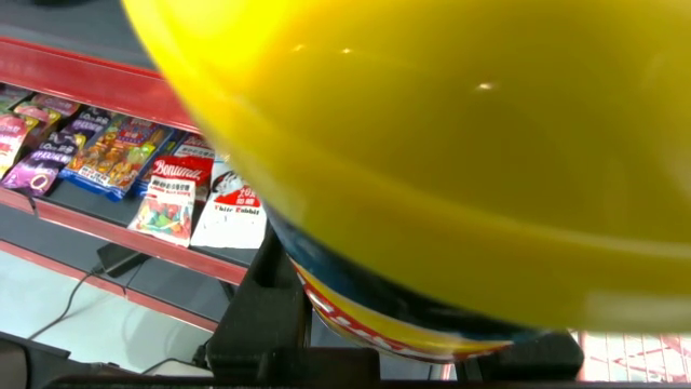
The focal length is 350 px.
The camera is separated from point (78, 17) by 0.298 m.
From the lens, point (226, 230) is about 0.624 m away.
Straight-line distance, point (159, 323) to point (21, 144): 0.597 m.
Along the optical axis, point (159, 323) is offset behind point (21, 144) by 0.316 m.
